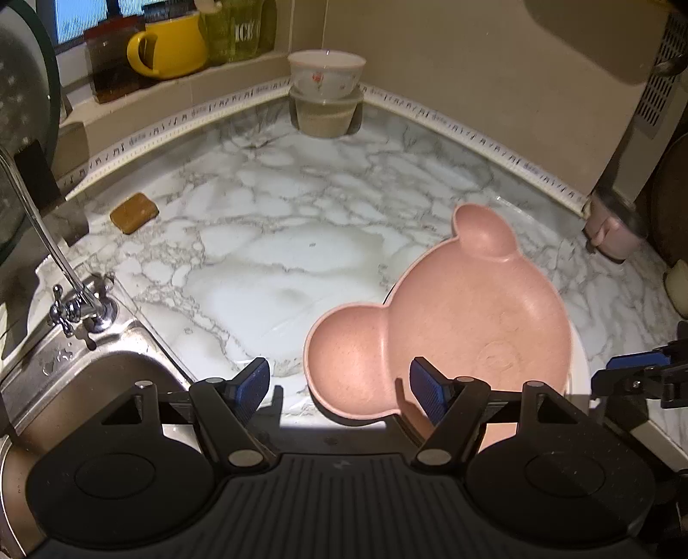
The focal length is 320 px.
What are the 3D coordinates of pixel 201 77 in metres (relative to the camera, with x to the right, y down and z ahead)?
(-0.180, -0.271, 0.325)

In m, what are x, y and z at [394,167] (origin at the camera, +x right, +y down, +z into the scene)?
(0.076, -0.168, 0.430)

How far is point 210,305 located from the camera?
0.865 ft

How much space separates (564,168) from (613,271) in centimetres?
18.9

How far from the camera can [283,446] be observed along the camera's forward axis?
0.203 meters

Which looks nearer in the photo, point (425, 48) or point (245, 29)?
point (245, 29)

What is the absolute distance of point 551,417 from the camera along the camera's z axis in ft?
0.239

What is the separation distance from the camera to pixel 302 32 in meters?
0.392

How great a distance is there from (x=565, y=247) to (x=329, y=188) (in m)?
0.344

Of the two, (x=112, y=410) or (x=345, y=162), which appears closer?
(x=112, y=410)

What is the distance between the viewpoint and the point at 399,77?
1.354ft

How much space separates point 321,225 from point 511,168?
0.921 feet

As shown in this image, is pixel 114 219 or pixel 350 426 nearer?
pixel 350 426

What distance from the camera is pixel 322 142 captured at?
453 millimetres

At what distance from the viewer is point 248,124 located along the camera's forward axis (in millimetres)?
430

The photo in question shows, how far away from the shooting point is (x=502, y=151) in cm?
39.0

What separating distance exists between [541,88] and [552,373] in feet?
1.132

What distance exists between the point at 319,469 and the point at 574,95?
456 mm

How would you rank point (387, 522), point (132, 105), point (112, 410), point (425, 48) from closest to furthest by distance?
point (387, 522) < point (112, 410) < point (132, 105) < point (425, 48)

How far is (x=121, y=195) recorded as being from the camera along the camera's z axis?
1.050ft

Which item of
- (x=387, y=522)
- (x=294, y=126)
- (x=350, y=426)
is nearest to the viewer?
(x=387, y=522)

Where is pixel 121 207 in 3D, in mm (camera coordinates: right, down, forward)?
(-256, -92, 306)

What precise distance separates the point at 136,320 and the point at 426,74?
483mm
